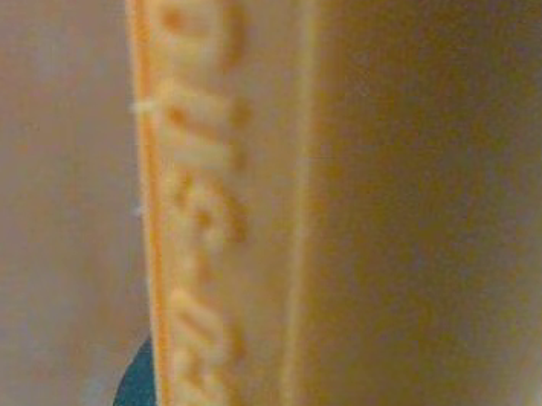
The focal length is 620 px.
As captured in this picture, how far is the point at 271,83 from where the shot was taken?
5.0cm

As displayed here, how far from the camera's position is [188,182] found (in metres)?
0.057

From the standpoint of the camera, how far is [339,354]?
56 millimetres

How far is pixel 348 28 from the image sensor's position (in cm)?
4.6

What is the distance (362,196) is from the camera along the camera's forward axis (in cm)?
5.1

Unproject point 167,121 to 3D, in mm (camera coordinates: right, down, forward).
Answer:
(-9, -7, 56)

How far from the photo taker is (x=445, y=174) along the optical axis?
0.050 m

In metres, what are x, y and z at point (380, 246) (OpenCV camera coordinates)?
(0.009, 0.004, 0.052)

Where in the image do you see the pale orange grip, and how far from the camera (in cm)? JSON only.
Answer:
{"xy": [345, 202], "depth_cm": 5.1}

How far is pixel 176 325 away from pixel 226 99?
2.6cm

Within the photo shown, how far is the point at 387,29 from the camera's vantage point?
0.046 m

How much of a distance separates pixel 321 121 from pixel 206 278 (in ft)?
0.066

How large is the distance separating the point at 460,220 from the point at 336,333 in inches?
0.57

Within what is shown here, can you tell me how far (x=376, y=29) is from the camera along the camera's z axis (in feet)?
0.152

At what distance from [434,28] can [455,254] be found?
19mm
